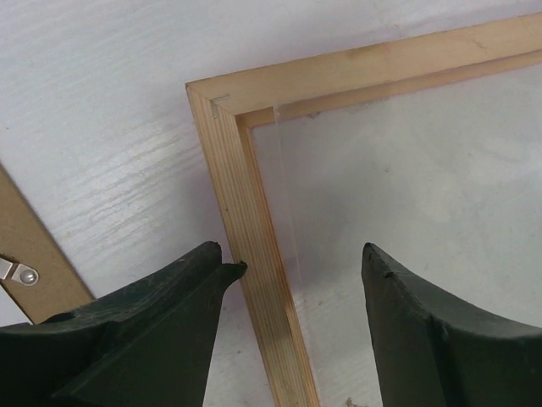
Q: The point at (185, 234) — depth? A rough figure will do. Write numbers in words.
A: Six inches
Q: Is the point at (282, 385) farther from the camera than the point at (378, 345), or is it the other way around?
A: The point at (282, 385)
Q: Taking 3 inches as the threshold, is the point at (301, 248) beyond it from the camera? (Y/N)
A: Y
